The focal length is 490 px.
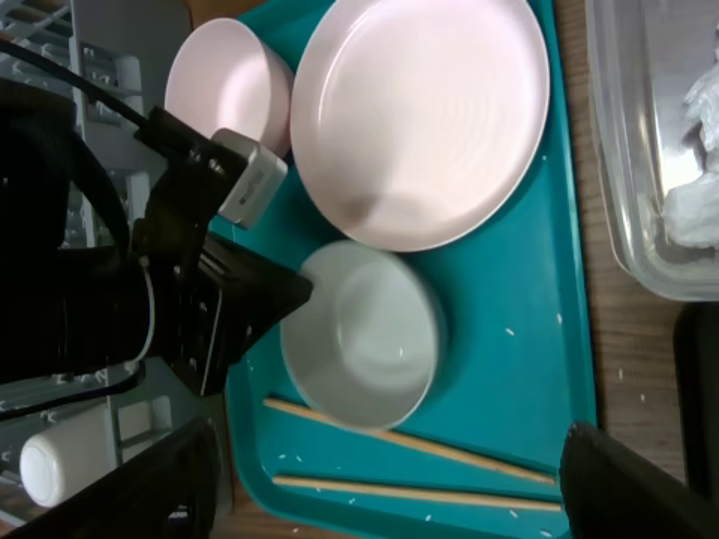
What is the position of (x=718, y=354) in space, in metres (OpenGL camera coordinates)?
(0.187, -0.044, -0.240)

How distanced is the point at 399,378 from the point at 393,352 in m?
0.02

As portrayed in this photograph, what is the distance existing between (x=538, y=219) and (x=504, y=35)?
11.4cm

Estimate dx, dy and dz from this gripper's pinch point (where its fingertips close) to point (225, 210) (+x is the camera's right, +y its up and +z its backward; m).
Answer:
(-0.073, 0.064, -0.155)

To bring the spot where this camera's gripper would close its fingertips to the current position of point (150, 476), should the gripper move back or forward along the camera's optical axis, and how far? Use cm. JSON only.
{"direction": "back", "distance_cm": 2.3}

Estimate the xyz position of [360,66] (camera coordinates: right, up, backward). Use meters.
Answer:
(0.001, 0.146, -0.348)

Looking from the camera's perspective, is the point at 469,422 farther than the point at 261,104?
No

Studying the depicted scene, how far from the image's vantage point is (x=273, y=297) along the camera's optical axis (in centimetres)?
29.3

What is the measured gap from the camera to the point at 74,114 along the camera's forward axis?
7.38 inches

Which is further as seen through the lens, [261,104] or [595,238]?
[261,104]

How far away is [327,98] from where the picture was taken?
363 mm

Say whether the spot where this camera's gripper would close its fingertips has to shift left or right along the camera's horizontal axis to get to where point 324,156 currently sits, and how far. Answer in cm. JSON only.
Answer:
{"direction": "left", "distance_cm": 3.1}

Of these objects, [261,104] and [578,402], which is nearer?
[578,402]

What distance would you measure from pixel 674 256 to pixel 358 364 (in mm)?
220

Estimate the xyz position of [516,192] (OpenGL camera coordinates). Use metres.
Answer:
(0.097, 0.047, -0.294)

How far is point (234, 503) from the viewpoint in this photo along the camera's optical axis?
462 mm

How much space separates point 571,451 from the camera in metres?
0.09

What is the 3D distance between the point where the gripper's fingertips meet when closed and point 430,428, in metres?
0.26

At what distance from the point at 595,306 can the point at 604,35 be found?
0.15 meters

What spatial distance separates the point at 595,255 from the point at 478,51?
144 millimetres

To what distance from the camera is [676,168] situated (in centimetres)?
24.1

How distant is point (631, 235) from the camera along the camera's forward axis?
178 mm

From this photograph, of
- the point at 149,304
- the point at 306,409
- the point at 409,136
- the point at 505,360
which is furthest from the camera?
the point at 306,409

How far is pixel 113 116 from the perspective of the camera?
1.314 feet

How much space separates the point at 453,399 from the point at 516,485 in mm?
66

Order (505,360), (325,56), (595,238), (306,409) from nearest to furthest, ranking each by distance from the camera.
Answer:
1. (595,238)
2. (505,360)
3. (325,56)
4. (306,409)

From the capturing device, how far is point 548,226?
283mm
